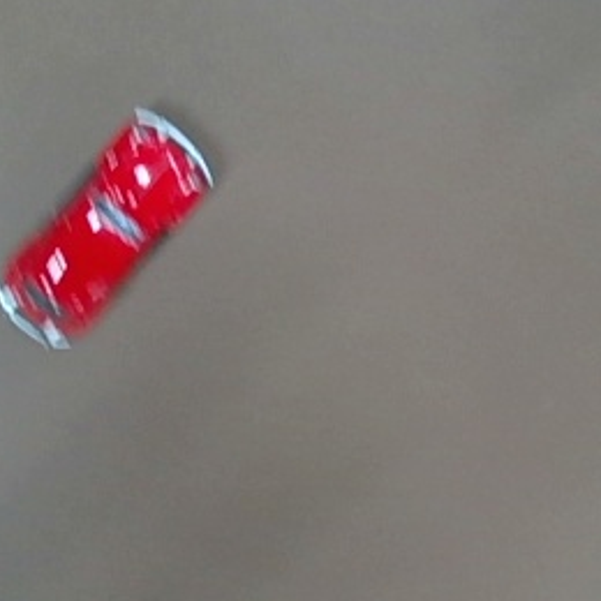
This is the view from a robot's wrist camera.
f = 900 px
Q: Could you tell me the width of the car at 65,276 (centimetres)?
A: 4.2 cm
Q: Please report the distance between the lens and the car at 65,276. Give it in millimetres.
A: 419 mm
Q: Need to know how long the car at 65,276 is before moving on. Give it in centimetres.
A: 12.2 cm
